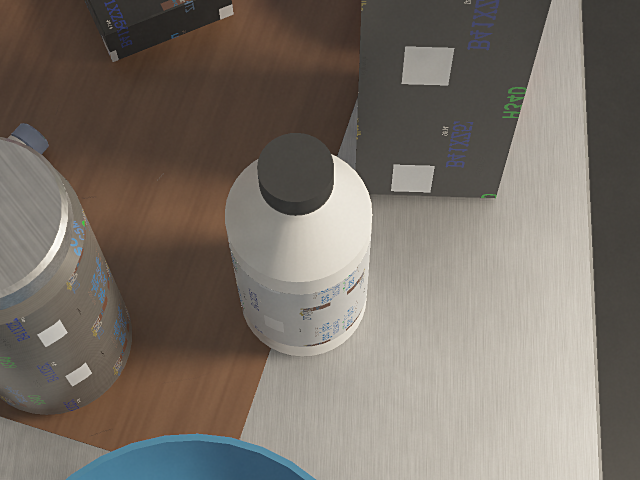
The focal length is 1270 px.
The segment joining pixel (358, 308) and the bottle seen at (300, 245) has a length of 92 millimetres.
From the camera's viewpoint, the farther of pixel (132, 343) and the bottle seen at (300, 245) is pixel (132, 343).
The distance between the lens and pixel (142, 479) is 565 millimetres.
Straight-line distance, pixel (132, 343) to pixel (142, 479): 79 millimetres.
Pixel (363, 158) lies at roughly 611 millimetres from the camera.
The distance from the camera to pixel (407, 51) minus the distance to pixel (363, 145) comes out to -79 millimetres.
